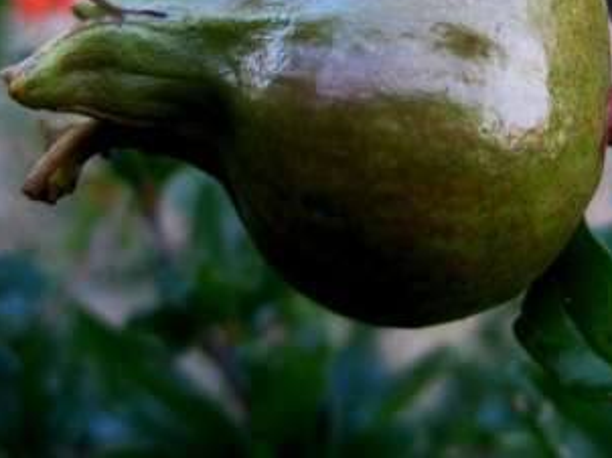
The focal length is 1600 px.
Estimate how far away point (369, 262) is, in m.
0.226
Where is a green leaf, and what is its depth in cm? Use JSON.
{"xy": [596, 329], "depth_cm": 25.0}
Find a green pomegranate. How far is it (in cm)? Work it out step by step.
Position in the image: (357, 78)
Opposite edges: (86, 13), (600, 138)
Span in the image = √((600 - 86)² + (138 - 13)²) = 529 px
True span ≈ 7.6 cm
Depth = focal length · true span / span in the image = 1600 · 7.6 / 529 = 23.0 cm
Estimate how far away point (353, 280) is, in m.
0.230
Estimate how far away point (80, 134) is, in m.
0.240
